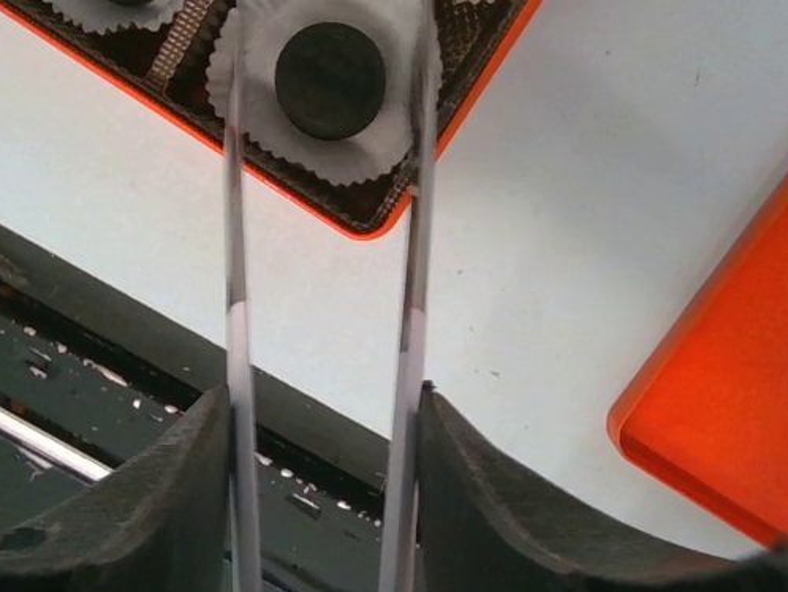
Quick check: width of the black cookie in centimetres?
4.6cm.
